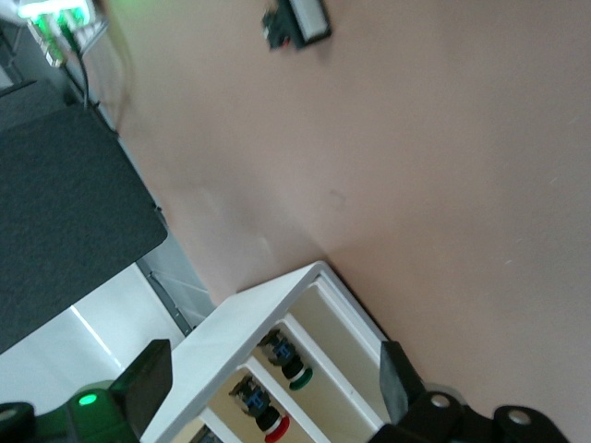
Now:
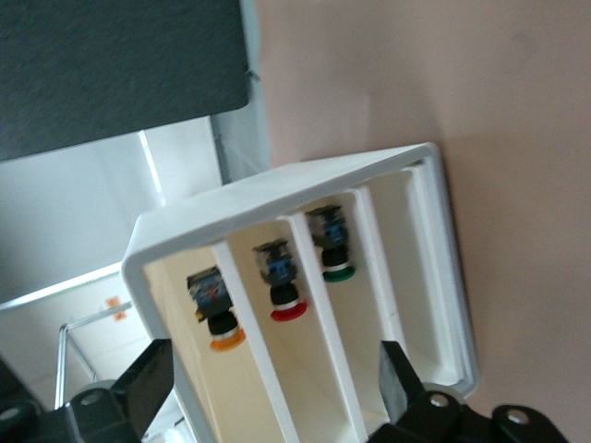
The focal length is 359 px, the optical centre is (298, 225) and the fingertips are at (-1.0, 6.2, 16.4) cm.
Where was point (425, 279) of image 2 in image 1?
[363, 351]
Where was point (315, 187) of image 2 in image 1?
[254, 334]
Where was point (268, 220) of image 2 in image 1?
[231, 373]
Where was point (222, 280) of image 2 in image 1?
[215, 435]
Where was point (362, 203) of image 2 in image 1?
[291, 326]
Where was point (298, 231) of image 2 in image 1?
[255, 370]
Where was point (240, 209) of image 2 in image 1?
[208, 377]
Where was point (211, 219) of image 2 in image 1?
[190, 395]
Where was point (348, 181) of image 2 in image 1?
[276, 315]
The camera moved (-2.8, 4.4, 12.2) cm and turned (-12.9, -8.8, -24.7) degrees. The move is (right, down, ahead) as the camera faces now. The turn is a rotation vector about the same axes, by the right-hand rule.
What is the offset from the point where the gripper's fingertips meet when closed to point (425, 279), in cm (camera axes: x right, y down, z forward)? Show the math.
In image 1: (363, 351)
Lens distortion: small
With the camera's turn undone = (363, 351) rotated by (12.9, 8.8, 24.7) degrees = (374, 296)
Parallax in x = 374 - 425 = -51 px
Pixels from centre = 374 - 298 = 76 px
Depth = (focal length · move right - pixels from centre · move ahead) / parallax = (359 · (-2.8) - 76 · 12.2) / (-51) = (-1005.2 - 927.2) / (-51) = -1932.4 / (-51) = 37.9 cm
Right of the camera = (x - centre x) · depth / focal length = (425 - 298) · 37.9 / 359 = 13.4 cm
Down from the camera = (y - centre y) · depth / focal length = (279 - 225) · 37.9 / 359 = 5.7 cm
Offset = (right, down, depth) - fingertips = (13.4, 5.7, 37.9) - (-1.0, 6.2, 16.4) = (14.4, -0.5, 21.5) cm
Between the fingers? no
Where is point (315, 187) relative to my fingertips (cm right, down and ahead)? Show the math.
In image 1: (254, 334)
Lens distortion: small
With the camera's turn undone = (254, 334) rotated by (12.9, 8.8, 24.7) degrees = (286, 236)
Parallax in y = 236 - 187 = 49 px
Pixels from centre = 236 - 225 = 11 px
Depth = (focal length · move down - pixels from centre · move ahead) / parallax = (359 · 4.4 - 11 · 12.2) / 49 = (1579.6 - 134.2) / 49 = 1445.4 / 49 = 29.5 cm
Right of the camera = (x - centre x) · depth / focal length = (315 - 298) · 29.5 / 359 = 1.4 cm
Down from the camera = (y - centre y) · depth / focal length = (187 - 225) · 29.5 / 359 = -3.1 cm
Offset = (right, down, depth) - fingertips = (1.4, -3.1, 29.5) - (-1.0, 6.2, 16.4) = (2.4, -9.3, 13.1) cm
Between the fingers? no
